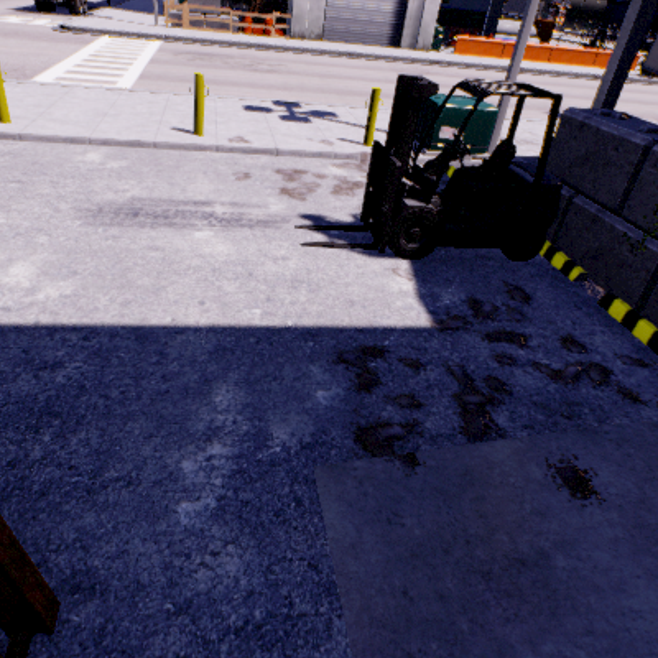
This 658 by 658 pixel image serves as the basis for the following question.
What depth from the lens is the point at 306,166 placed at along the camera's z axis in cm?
1068

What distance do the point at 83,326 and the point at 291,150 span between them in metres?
7.22

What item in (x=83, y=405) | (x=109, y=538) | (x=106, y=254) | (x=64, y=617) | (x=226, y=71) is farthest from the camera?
(x=226, y=71)

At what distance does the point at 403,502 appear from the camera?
12.3 feet

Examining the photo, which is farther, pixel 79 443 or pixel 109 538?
pixel 79 443

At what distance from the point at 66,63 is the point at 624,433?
2118 cm

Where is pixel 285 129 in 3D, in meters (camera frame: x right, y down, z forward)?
(-1.09, -4.75, 12.58)

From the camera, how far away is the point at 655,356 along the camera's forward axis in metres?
6.12

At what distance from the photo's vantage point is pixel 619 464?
159 inches

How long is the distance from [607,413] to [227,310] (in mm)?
3915

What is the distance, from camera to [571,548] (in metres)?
3.47

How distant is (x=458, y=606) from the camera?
3156mm

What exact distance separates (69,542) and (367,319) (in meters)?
3.74

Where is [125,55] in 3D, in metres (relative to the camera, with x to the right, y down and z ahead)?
(-8.57, -11.42, 21.63)

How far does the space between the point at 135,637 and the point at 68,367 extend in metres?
2.59

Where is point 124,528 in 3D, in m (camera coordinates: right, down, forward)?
(-1.36, 1.32, 3.35)

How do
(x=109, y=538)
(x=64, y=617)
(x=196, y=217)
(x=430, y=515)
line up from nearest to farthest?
(x=64, y=617), (x=109, y=538), (x=430, y=515), (x=196, y=217)

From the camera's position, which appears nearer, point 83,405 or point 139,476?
point 139,476

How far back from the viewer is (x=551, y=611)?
3137 mm

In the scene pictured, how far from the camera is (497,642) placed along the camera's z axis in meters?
2.99

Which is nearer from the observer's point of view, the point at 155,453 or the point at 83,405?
the point at 155,453

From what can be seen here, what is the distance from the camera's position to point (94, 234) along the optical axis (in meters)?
6.93

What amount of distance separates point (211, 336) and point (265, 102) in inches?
460
